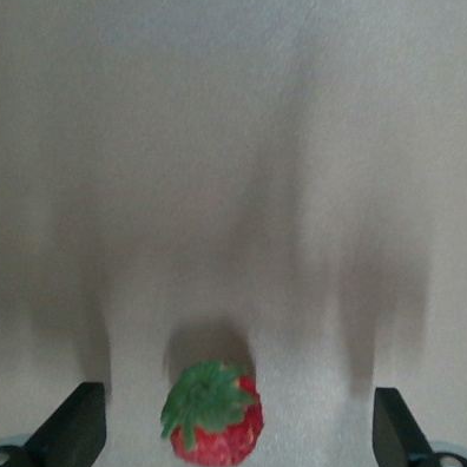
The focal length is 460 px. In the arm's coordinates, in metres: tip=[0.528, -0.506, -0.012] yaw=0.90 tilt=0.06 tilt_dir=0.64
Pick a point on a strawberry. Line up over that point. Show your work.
Strawberry: pixel (211, 416)
Going straight down, the gripper lands at: (240, 412)
Offset right in the picture ≈ -0.008 m
Offset up in the picture ≈ 0.014 m
Picture right, in the arm's axes = (cos(yaw), sin(yaw)) = (cos(0.90), sin(0.90)) = (0.622, 0.783)
Picture up, in the arm's axes = (-sin(yaw), cos(yaw)) = (-0.783, 0.622)
Move = offset right * picture right + offset up * picture up = -0.008 * (0.622, 0.783) + 0.014 * (-0.783, 0.622) = (-0.016, 0.002) m
Target = tip + move = (0.528, -0.506) + (-0.016, 0.002) = (0.512, -0.504) m
Length of the move = sqrt((-0.016)^2 + 0.002^2) = 0.016 m
Lined up before the move (within 0.02 m)? 0.016 < 0.02, so yes
